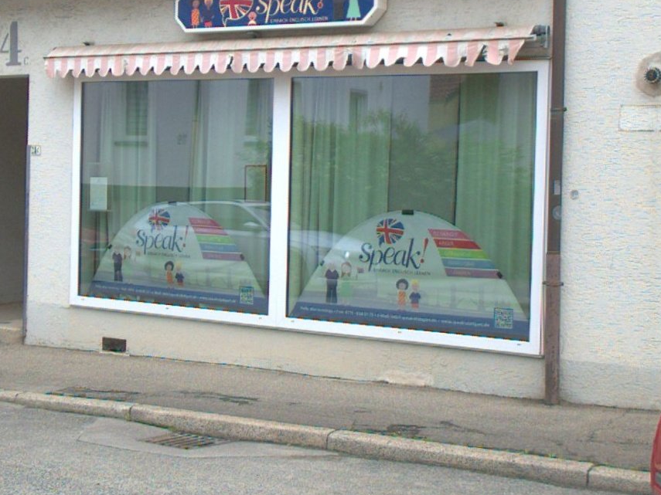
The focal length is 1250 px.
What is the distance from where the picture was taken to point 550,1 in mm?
9674

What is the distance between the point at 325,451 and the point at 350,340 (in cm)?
215

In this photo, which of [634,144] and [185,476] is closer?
[185,476]

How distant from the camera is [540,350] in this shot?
974 cm

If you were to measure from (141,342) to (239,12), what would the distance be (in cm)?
310

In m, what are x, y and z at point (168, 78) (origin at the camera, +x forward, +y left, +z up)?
(11.37, 1.49, 1.49)

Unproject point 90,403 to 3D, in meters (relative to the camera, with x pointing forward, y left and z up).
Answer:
(9.80, 1.90, -1.18)

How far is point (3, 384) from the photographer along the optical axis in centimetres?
1073

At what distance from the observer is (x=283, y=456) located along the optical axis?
8.38 m

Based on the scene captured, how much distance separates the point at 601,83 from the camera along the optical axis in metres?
9.42

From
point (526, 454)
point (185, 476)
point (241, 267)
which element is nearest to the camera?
point (185, 476)

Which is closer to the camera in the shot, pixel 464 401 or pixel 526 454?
pixel 526 454

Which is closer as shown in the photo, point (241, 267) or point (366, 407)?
point (366, 407)

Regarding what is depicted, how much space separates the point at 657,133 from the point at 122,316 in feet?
17.1

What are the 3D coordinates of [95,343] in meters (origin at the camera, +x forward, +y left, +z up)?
(11.98, 2.28, -0.89)

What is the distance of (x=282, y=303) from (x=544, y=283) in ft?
7.75

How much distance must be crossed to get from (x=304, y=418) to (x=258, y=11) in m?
3.51

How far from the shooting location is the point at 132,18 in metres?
11.6

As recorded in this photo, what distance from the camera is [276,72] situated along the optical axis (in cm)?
1061

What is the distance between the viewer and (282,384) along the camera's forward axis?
10.6 m

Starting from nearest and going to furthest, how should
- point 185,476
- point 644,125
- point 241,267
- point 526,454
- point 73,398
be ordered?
point 185,476 → point 526,454 → point 644,125 → point 73,398 → point 241,267

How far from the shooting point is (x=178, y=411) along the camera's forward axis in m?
9.32

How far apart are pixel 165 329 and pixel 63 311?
1262 millimetres
